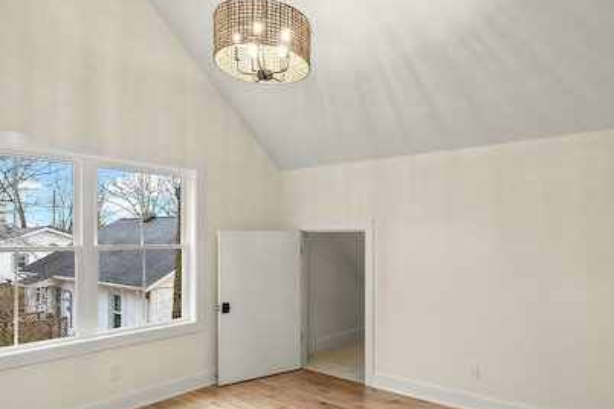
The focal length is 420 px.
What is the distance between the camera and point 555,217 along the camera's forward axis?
293cm

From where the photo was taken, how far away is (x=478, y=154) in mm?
3404

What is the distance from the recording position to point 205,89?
439 centimetres

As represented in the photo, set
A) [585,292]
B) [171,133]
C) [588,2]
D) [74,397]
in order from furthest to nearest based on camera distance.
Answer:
[171,133], [74,397], [585,292], [588,2]

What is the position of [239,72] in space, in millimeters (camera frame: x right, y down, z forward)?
(-358, -732, 2492)

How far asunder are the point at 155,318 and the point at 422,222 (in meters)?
2.63

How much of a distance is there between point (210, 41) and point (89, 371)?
2.97 meters

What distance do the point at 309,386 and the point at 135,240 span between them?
2121mm

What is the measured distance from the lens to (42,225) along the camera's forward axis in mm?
3500

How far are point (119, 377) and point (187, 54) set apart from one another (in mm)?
2986

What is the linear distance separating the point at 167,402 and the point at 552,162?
382 cm

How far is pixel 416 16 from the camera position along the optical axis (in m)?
2.84

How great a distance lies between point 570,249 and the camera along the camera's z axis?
284 cm

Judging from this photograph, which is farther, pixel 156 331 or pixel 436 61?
pixel 156 331

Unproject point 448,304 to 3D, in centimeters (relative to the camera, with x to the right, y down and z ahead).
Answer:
(126, 89, 348)

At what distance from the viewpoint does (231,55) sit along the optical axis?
8.01 ft

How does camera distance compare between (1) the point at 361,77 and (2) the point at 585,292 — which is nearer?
(2) the point at 585,292

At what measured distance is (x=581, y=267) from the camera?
2784 millimetres

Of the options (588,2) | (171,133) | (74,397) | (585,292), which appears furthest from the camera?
(171,133)

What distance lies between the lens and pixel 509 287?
312cm

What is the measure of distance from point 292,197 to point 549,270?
288 centimetres

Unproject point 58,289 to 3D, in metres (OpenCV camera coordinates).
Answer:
(-1.90, 0.68, 3.52)
